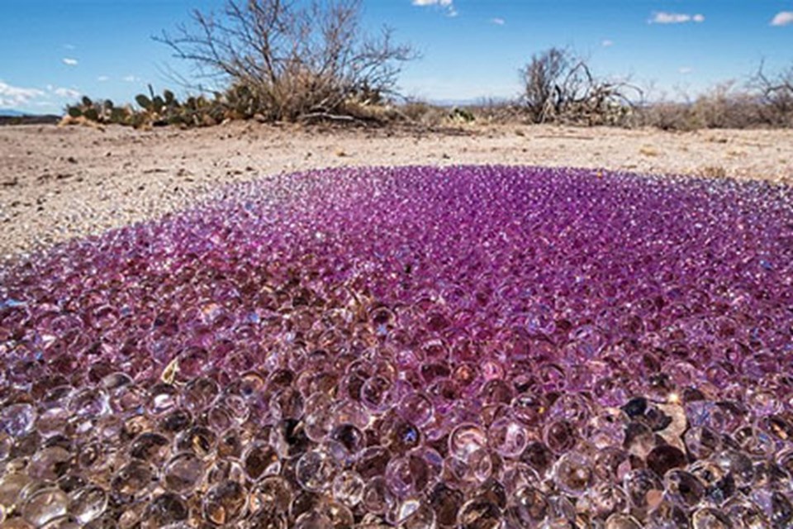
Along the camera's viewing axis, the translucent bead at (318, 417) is 245 mm out.
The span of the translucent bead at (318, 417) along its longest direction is 15 mm.
